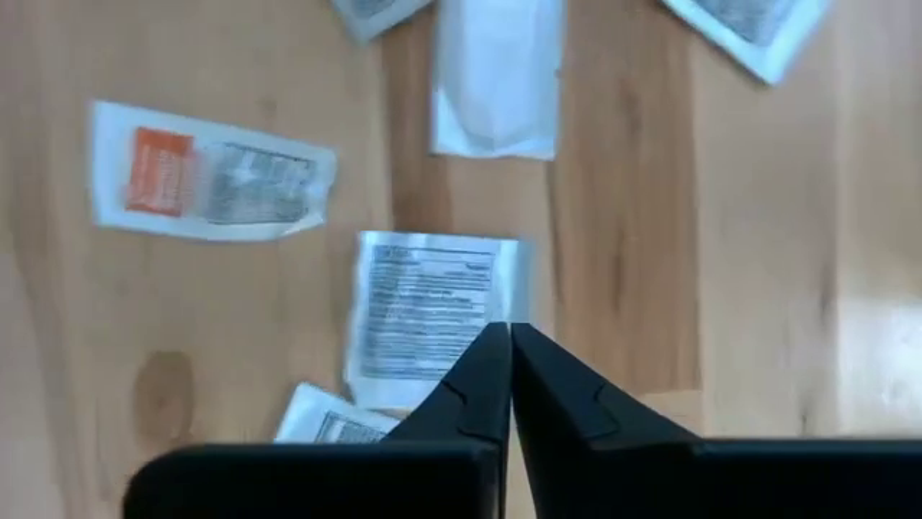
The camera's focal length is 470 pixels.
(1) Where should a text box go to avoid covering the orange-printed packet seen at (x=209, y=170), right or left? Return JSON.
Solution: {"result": "right"}
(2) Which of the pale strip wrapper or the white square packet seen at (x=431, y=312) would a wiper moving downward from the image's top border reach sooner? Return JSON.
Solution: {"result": "the pale strip wrapper"}
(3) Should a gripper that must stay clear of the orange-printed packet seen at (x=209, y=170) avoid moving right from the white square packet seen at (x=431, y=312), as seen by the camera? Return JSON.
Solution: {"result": "no"}
